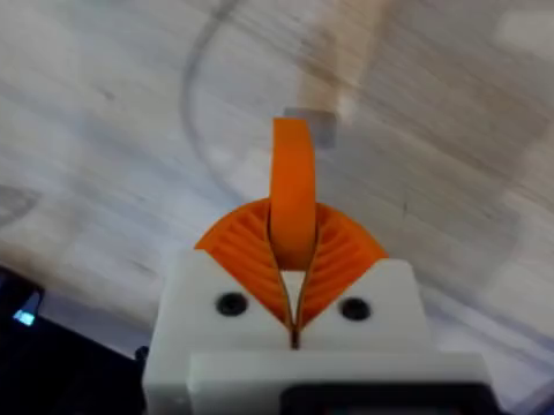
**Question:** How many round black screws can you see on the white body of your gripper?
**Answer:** Two screws

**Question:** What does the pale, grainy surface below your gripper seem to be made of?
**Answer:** It seems to be made of wood.

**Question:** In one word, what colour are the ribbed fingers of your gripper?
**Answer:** Orange

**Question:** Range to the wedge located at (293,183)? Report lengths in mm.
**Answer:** 182

